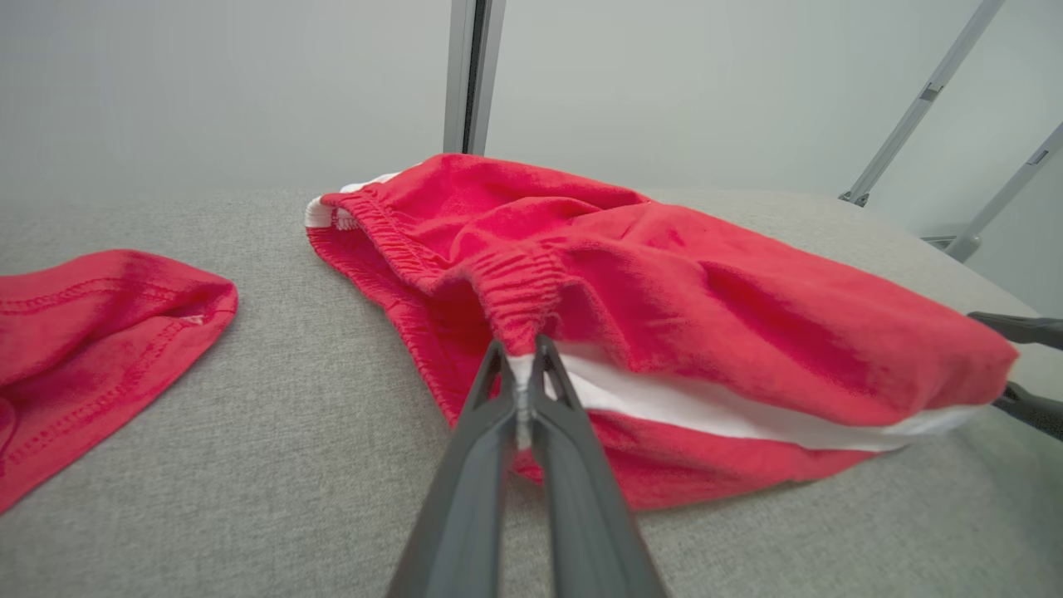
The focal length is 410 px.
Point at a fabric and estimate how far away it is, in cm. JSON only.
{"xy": [631, 300], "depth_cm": 13.4}
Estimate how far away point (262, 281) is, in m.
0.19
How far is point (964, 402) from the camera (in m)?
0.16
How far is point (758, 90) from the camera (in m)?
0.72
